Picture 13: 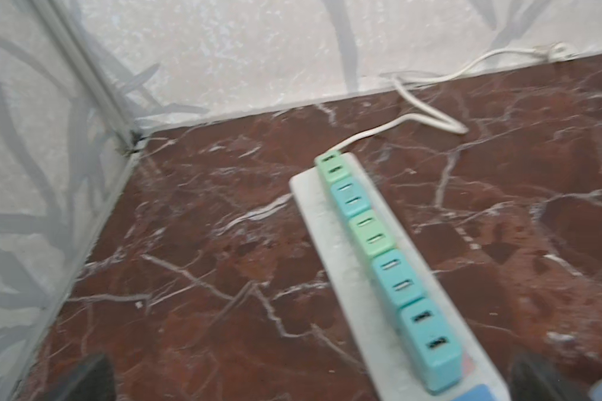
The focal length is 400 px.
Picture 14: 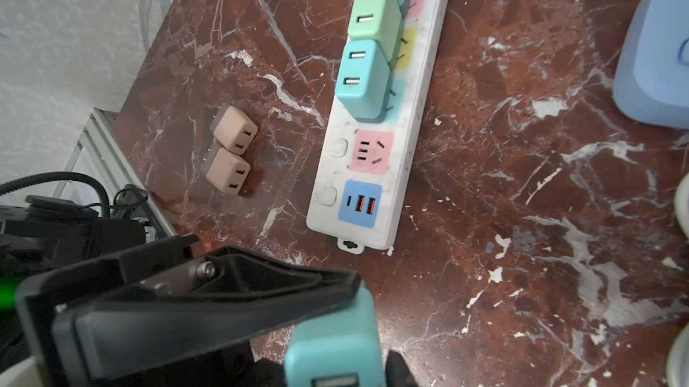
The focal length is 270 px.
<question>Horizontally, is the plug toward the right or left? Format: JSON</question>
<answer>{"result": "left"}</answer>
